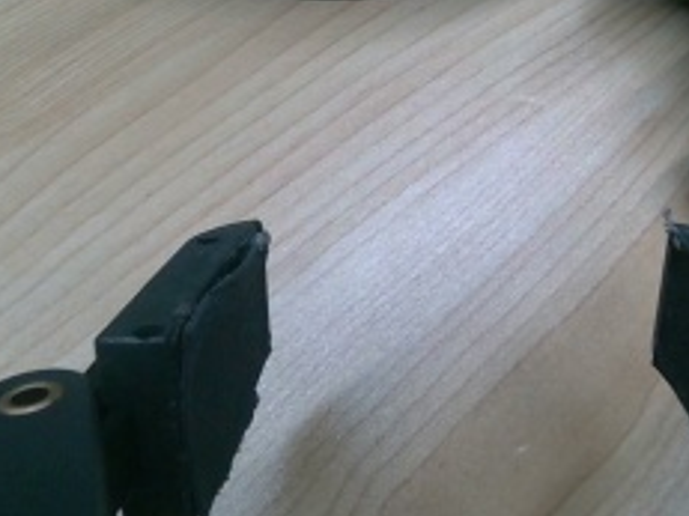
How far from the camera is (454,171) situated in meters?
0.15

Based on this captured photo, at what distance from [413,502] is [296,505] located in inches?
0.78

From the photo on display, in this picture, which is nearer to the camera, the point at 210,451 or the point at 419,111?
the point at 210,451

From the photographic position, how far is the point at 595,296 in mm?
128

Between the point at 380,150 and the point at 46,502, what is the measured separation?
0.11 m

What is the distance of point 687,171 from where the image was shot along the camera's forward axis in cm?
14.2

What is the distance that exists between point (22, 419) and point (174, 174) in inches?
3.71

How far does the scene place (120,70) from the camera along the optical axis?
0.17 metres

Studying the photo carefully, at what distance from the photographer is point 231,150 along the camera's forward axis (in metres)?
0.16

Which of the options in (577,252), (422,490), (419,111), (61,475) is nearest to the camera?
(61,475)

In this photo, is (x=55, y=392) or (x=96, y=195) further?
(x=96, y=195)

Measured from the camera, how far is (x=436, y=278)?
0.437ft

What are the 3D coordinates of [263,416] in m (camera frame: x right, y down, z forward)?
(-0.014, 0.029, 0.122)

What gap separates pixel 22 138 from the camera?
0.16 meters

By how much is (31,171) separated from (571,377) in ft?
0.42

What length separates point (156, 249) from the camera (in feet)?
0.47

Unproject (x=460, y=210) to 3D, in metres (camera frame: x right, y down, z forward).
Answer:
(0.026, -0.011, 0.141)

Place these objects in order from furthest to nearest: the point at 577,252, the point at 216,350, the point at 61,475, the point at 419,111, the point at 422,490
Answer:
the point at 419,111, the point at 577,252, the point at 422,490, the point at 216,350, the point at 61,475

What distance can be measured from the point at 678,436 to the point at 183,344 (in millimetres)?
90

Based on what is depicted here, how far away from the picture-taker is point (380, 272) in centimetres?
13.5

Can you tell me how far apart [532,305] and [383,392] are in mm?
35

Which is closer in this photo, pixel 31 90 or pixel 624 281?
pixel 624 281

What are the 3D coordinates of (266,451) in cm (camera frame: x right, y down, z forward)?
(-1.3, 3.4, 11.9)
